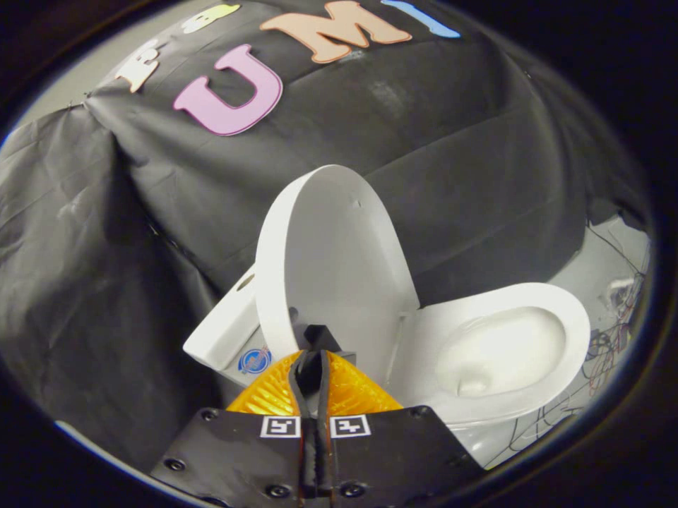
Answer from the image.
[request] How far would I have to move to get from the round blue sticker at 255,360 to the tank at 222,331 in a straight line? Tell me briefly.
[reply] About 63mm.
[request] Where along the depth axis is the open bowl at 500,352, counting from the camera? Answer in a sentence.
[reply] I'd estimate 350mm.
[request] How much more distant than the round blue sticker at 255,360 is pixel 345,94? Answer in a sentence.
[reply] My estimate is 206mm.
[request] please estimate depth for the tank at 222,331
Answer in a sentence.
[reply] It's about 246mm away.
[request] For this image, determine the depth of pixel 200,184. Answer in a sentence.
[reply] The camera is 596mm from pixel 200,184.
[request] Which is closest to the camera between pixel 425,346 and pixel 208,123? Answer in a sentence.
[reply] Pixel 425,346 is nearer the lens.
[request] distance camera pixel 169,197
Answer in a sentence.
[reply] It's roughly 603mm from the lens.
